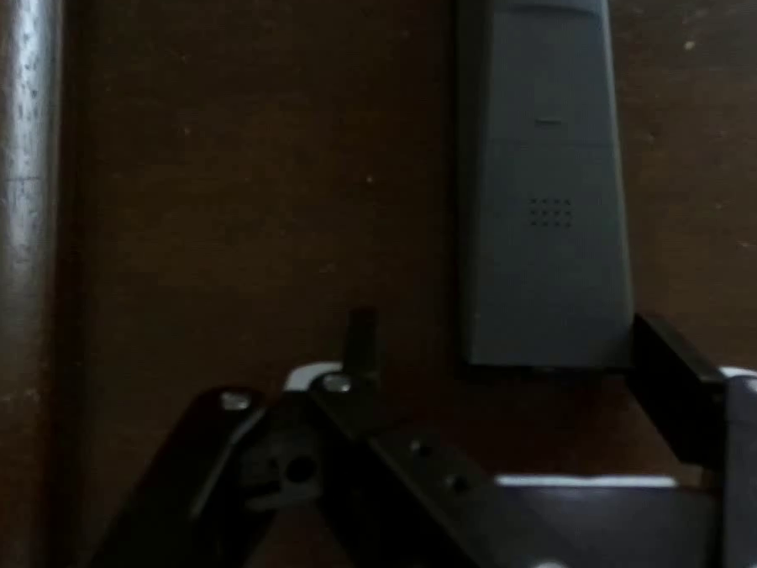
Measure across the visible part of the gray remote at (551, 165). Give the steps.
Actual span ~ 4.4 cm
Edge pixels: (457, 168), (620, 164)
Apparent span = sqrt((620 - 457)**2 + (168 - 164)**2) = 163 px
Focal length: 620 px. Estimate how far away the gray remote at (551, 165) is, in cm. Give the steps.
Depth = focal length * actual span / apparent span = 620 * 4.4 / 163 = 16.7 cm
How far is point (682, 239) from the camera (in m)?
0.182
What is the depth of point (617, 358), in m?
0.158
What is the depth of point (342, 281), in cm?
17.4
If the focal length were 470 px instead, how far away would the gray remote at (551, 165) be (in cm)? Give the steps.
Depth = focal length * actual span / apparent span = 470 * 4.4 / 163 = 12.7 cm
